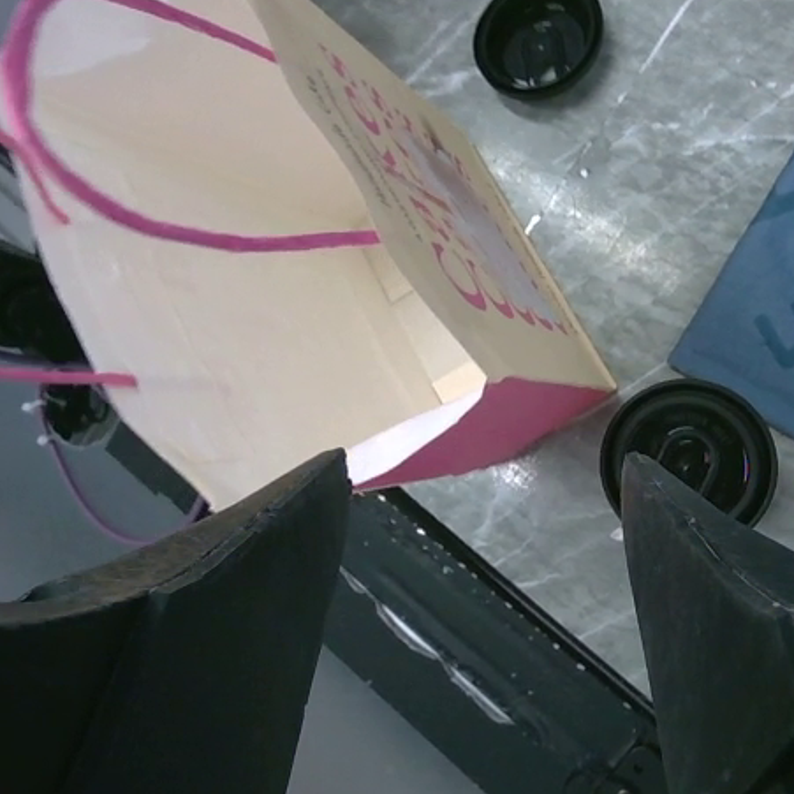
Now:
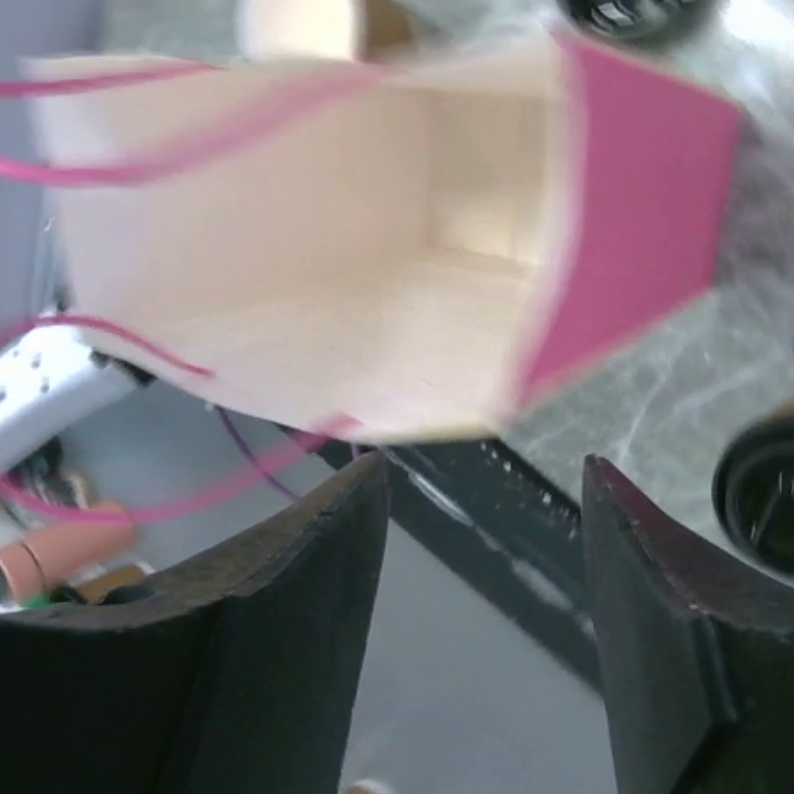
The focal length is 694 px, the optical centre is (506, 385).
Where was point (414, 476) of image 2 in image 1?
hidden
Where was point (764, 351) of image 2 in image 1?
[643, 366]
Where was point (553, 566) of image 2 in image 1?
[421, 609]
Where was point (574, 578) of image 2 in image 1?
[444, 622]
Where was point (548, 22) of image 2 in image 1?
[462, 82]
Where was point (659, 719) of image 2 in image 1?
on the gripper
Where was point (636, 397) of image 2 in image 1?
hidden
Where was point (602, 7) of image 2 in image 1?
[510, 72]
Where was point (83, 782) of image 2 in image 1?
on the gripper
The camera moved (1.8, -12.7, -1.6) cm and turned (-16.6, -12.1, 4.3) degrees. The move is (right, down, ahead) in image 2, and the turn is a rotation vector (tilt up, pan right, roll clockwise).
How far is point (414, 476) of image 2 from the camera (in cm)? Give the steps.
In image 1: hidden, so can't triangulate
Depth by eye ≈ 57.0 cm
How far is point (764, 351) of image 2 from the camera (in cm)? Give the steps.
In image 1: (643, 366)
Lens distortion: small
Without the rotation = (643, 366) rotated by (16.6, 12.1, -4.3) degrees = (808, 130)
Shift in y = 130 - 351 = -221 px
Pixels from centre = 130 - 385 = -255 px
Depth = (focal length * move down - pixels from centre * move ahead) / shift = (694 * (-12.7) - (-255) * (-1.6)) / (-221) = (-8813.8 - 408) / (-221) = -9221.8 / (-221) = 41.7 cm
